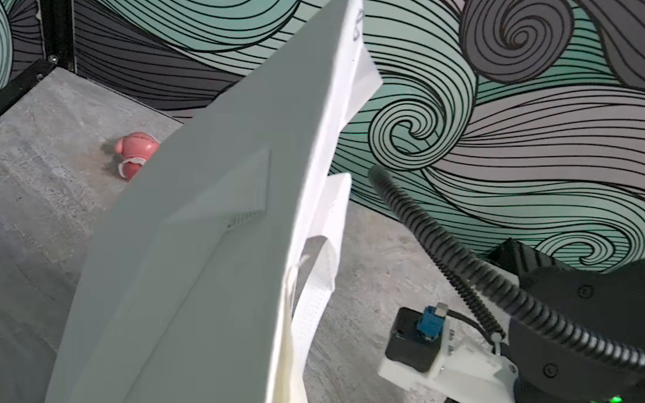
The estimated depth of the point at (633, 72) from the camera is 54 cm.
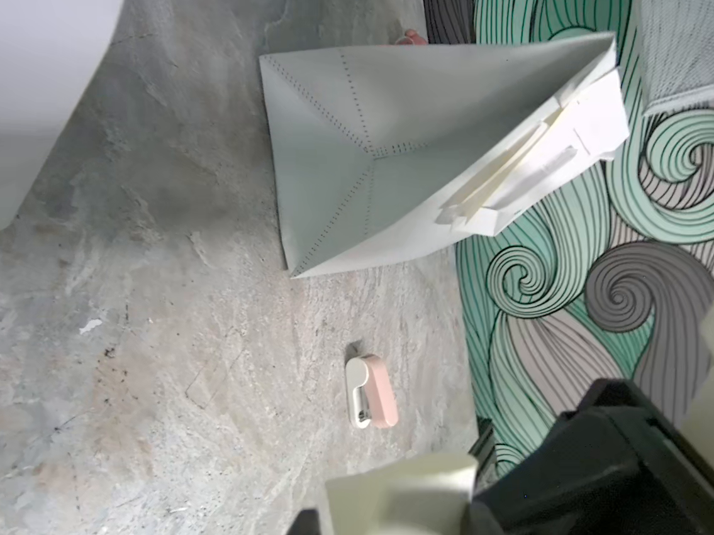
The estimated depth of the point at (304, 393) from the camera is 36 cm.
